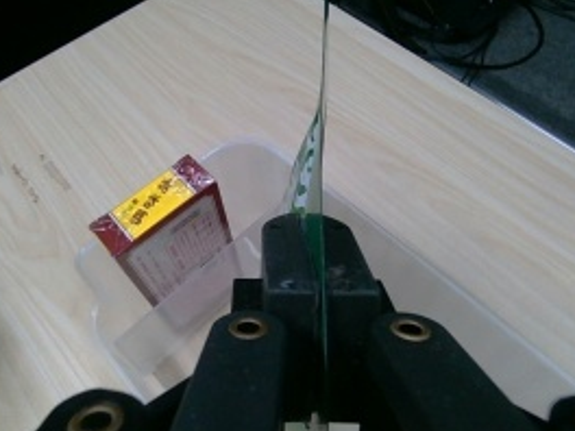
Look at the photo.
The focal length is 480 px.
> Judging by depth only, is the spot at (83, 173) nearer to the viewer than the spot at (64, 373)?
nope
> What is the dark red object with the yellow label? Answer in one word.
Box
> Give the 3D distance separating the spot at (1, 405) and the spot at (83, 173). Reply in plain English.
Best guess: 19 cm.
> Let me check the distance from the spot at (38, 127) to the spot at (64, 373). Reply in plain English.
23 cm or so.
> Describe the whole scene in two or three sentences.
A black robotic gripper reaches over a translucent plastic container on a light wood-grain table. A dark red box with a yellow label sits tilted in the container, and the gripper pinches a thin green and clear item. Dark cables lie on the floor in the upper right corner.
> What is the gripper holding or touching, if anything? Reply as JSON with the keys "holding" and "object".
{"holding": true, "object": "thin green and clear packet or sheet, seen edge-on"}
> Given the spot at (412, 223) and the spot at (436, 44), return the one farther from the camera. Reply in plain English.
Farther: the spot at (436, 44)
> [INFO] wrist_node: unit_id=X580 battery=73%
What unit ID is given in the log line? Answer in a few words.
The unit ID is X580.
